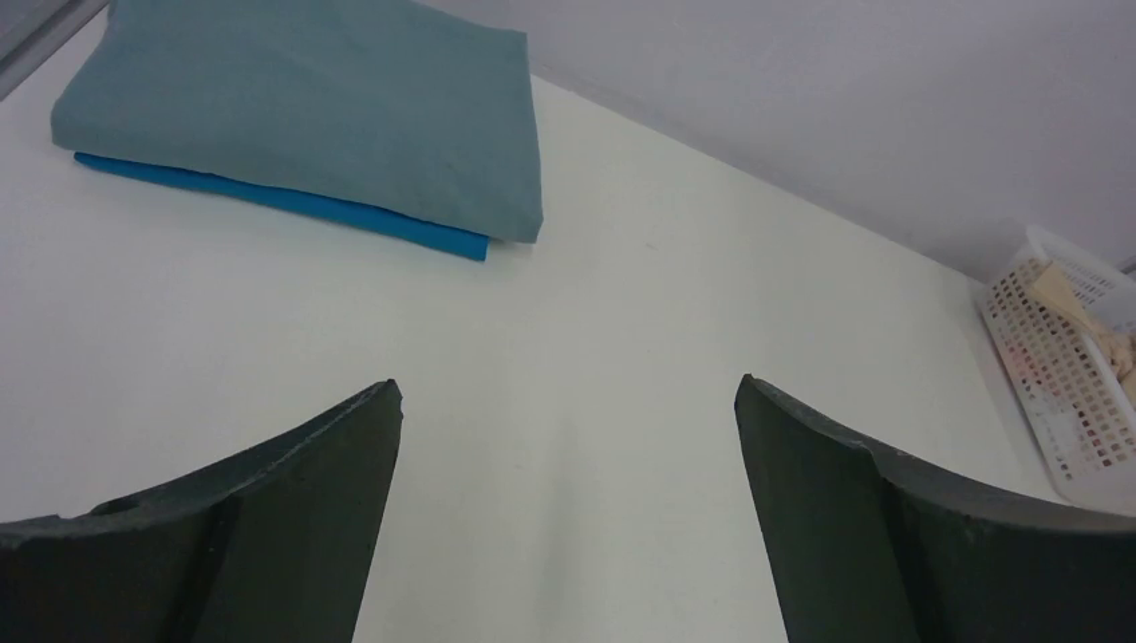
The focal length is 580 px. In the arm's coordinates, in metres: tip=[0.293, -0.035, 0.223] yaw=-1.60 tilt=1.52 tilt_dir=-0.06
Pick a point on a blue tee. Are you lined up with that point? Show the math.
Blue tee: pixel (283, 201)
Spot straight below the gripper: (406, 574)
Error right in the image ≈ -0.119 m
Error up in the image ≈ 0.214 m
Image right, in the arm's axes = (cos(yaw), sin(yaw)) = (cos(-1.60), sin(-1.60)) = (-0.029, -1.000)
Image up, in the arm's axes = (-sin(yaw), cos(yaw)) = (1.000, -0.029)
Move = error right × image right + error up × image up = -0.119 × (-0.029, -1.000) + 0.214 × (1.000, -0.029) = (0.217, 0.113) m
New position = tip + move = (0.293, -0.035) + (0.217, 0.113) = (0.510, 0.078) m
Distance to move = √(0.217² + 0.113²) = 0.245 m
Lined up (within 0.02 m)? 0.245 ≥ 0.02, so no
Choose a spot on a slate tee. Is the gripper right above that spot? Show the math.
Slate tee: pixel (308, 107)
Spot straight below the gripper: (406, 574)
Error right in the image ≈ -0.119 m
Error up in the image ≈ 0.261 m
Image right, in the arm's axes = (cos(yaw), sin(yaw)) = (cos(-1.60), sin(-1.60)) = (-0.029, -1.000)
Image up, in the arm's axes = (-sin(yaw), cos(yaw)) = (1.000, -0.029)
Move = error right × image right + error up × image up = -0.119 × (-0.029, -1.000) + 0.261 × (1.000, -0.029) = (0.264, 0.111) m
New position = tip + move = (0.293, -0.035) + (0.264, 0.111) = (0.557, 0.076) m
Distance to move = √(0.264² + 0.111²) = 0.286 m
Lined up (within 0.02 m)? 0.286 ≥ 0.02, so no
